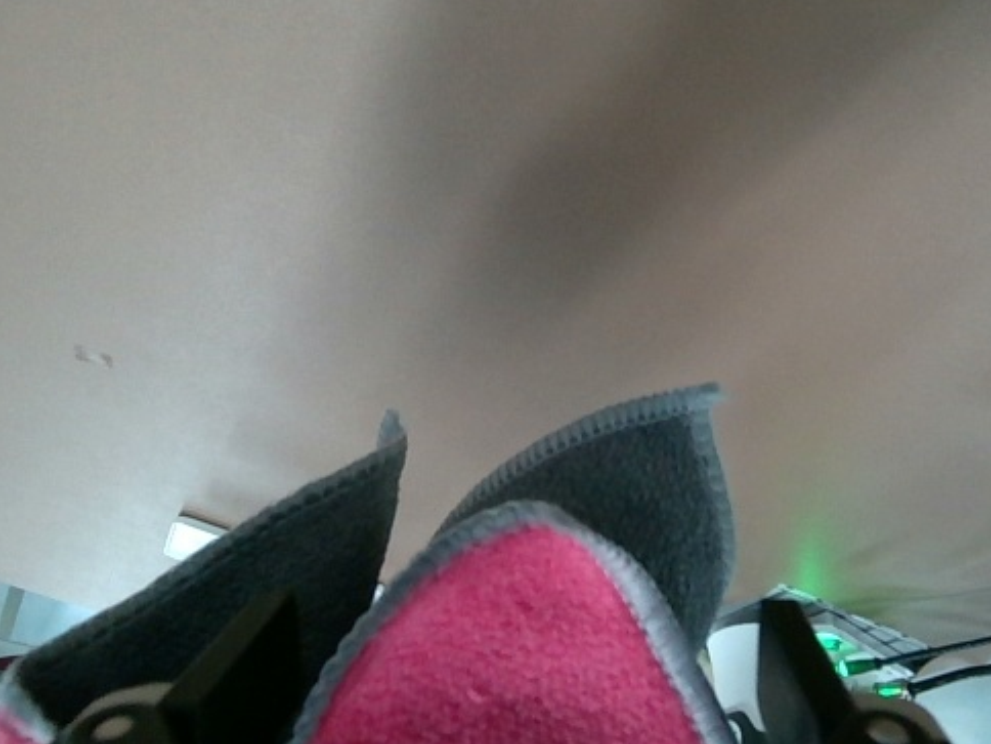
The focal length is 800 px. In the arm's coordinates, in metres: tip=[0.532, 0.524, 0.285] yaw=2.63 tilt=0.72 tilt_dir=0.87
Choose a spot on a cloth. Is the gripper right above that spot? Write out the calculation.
Cloth: at (521, 691)
Going straight down, the gripper lands at: (534, 613)
Gap right in the picture ≈ 0.002 m
Gap up in the picture ≈ 0.003 m
Picture right, in the arm's axes = (cos(yaw), sin(yaw)) = (cos(2.63), sin(2.63)) = (-0.872, 0.490)
Picture up, in the arm's axes = (-sin(yaw), cos(yaw)) = (-0.490, -0.872)
Move = gap right × picture right + gap up × picture up = 0.002 × (-0.872, 0.490) + 0.003 × (-0.490, -0.872) = (-0.003, -0.002) m
Goal = tip + move = (0.532, 0.524) + (-0.003, -0.002) = (0.529, 0.522) m
Distance to move = √((-0.003)² + (-0.002)²) = 0.004 m
Lined up (within 0.02 m)? 0.004 < 0.02, so yes
